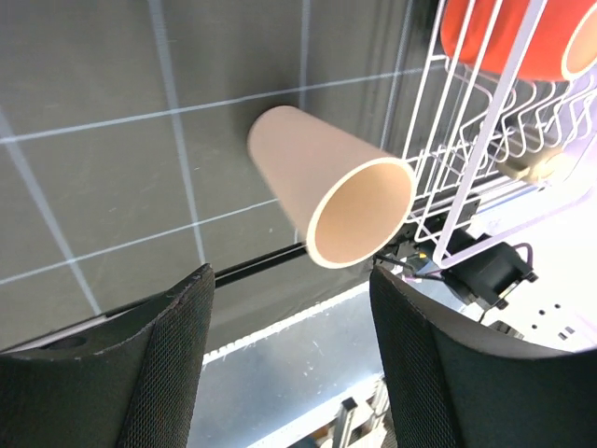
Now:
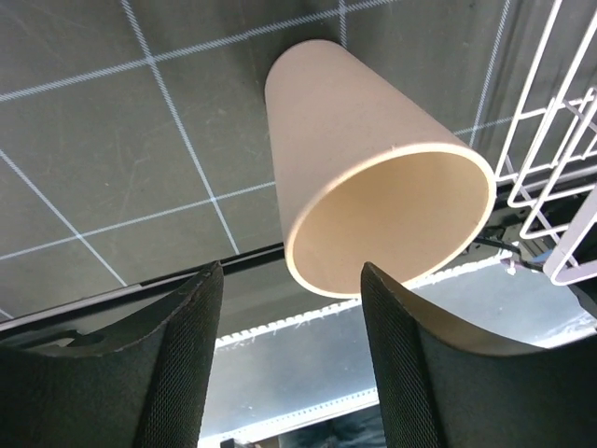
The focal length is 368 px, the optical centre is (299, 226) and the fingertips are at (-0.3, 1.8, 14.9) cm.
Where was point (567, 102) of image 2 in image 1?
[431, 152]
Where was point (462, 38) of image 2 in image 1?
[369, 111]
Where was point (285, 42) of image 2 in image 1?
[265, 106]
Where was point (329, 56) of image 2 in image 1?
[302, 116]
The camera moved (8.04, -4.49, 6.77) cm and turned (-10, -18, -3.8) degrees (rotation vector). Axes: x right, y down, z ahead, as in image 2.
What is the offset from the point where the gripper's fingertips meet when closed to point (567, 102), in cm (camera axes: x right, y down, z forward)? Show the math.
Match in image 1: (431, 152)
Lens distortion: small, but the shift is too small to rely on once the turn is undone
Estimated depth ≈ 27.4 cm
Right of the camera ≈ 20.3 cm
Down from the camera ≈ -9.4 cm
From the fingertips = (right, down, depth) - fingertips = (20.3, -9.4, 27.4) - (-0.3, 1.8, 14.9) = (20.6, -11.2, 12.5) cm
Would closing now pinch that exact spot? no
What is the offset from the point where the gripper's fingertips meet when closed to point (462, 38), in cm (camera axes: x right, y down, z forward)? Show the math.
Match in image 1: (369, 111)
Lens distortion: small
Corrected for the turn = (369, 111) rotated by (10, 18, 3.8) degrees = (525, 25)
Parallax in x = 525 - 462 = 63 px
Pixels from centre = 525 - 299 = 226 px
Depth = (focal length × move right - pixels from centre × move ahead) / parallax = (368 × 8.04 - 226 × 6.77) / 63 = (2958.72 - 1530.02) / 63 = 1428.7 / 63 = 22.7 cm
Right of the camera ≈ 10.2 cm
Down from the camera ≈ -11.7 cm
From the fingertips = (right, down, depth) - fingertips = (10.2, -11.7, 22.7) - (-0.3, 1.8, 14.9) = (10.5, -13.5, 7.8) cm
Would closing now pinch that exact spot? no
